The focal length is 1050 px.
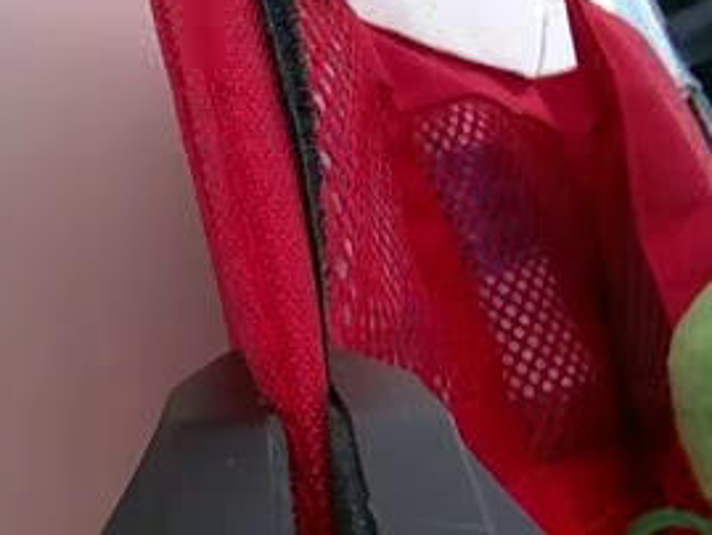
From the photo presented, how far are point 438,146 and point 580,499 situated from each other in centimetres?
8.5

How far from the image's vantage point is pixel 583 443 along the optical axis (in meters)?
0.245

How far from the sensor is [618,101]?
25.6 cm

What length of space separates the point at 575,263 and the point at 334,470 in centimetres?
19.3

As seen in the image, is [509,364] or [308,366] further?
[509,364]

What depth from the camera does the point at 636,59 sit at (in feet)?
0.858

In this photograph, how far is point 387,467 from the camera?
0.070 metres

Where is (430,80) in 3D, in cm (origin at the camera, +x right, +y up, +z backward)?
(1.7, 4.5, -25.9)

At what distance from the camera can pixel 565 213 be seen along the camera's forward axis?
0.860 feet

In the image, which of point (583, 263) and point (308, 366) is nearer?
point (308, 366)

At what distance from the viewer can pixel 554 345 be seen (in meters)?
0.249

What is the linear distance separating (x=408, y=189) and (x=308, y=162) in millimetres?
159

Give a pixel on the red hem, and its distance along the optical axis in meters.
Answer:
[210, 123], 0.082 meters

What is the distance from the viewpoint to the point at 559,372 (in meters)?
0.247

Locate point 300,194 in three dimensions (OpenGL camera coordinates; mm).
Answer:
(-5, 6, -83)

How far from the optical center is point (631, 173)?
0.252 metres
